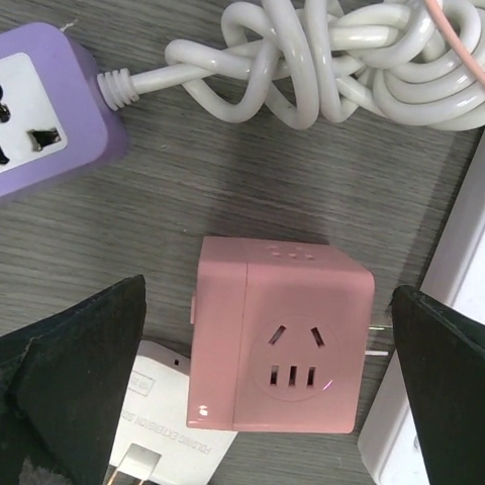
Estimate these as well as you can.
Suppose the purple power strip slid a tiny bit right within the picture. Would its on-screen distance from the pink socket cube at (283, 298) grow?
No.

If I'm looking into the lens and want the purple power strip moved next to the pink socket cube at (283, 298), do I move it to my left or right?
Left.

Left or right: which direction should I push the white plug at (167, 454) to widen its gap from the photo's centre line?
Left.

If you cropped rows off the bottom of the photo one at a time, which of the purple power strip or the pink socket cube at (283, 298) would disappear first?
The pink socket cube.

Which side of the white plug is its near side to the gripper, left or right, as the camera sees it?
Right.

